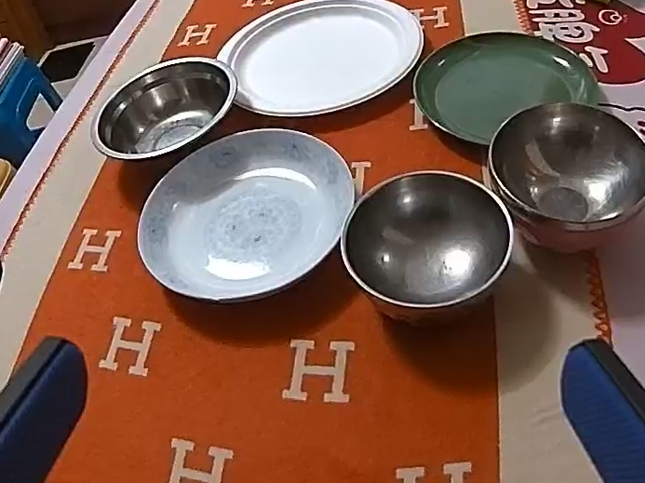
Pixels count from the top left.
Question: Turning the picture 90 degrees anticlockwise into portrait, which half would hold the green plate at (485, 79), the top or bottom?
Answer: top

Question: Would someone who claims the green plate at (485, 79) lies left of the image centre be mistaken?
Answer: yes

